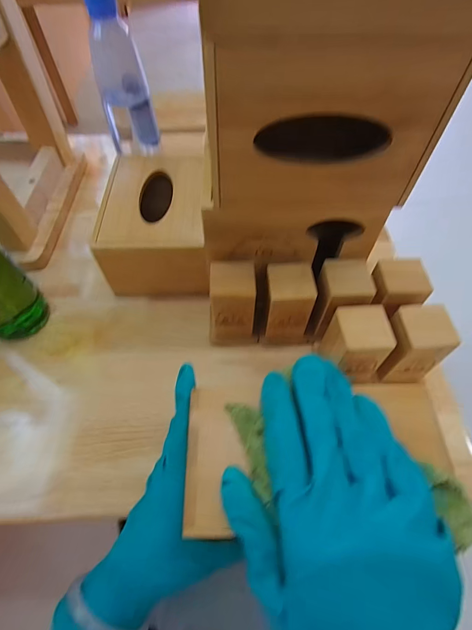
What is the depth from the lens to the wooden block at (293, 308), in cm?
35.1
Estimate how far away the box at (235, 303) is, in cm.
35.4
